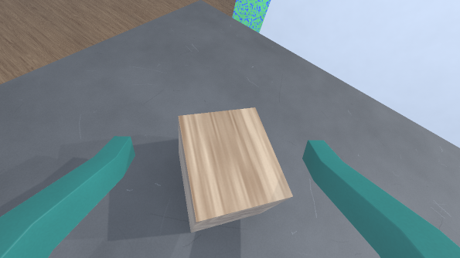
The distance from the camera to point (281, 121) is 0.186 m.
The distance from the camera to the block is 0.100 m.
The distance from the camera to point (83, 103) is 0.161 m.
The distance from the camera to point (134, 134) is 0.153 m.
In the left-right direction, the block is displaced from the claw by 0.005 m right.
